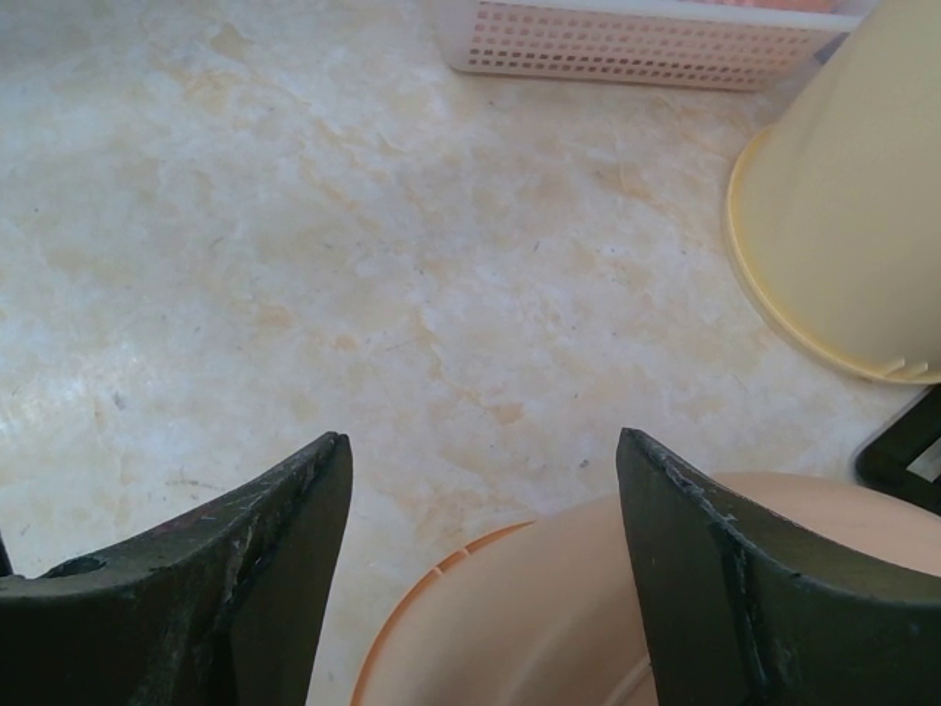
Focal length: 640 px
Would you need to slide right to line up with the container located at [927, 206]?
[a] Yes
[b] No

a

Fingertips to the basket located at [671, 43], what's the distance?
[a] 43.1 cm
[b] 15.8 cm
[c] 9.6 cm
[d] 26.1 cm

a

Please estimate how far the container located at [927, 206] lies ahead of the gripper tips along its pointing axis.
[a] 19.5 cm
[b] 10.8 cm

a

